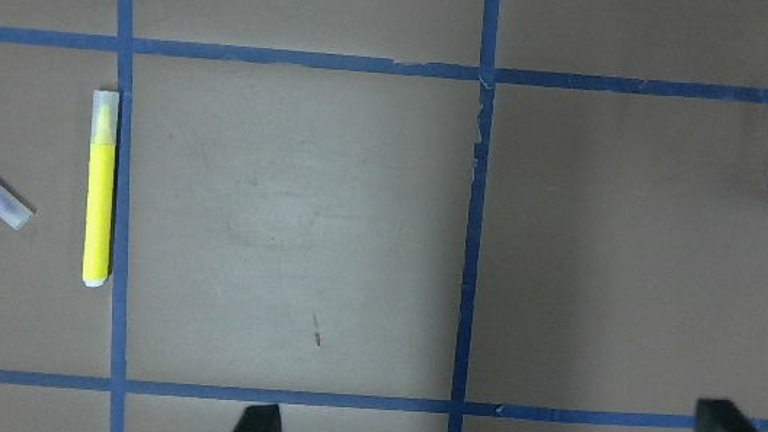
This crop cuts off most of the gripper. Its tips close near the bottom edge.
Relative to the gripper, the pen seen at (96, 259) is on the left.
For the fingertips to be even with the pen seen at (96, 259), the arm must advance 30 centimetres.
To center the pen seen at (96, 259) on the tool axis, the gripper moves 24 centimetres left and 3 centimetres down.
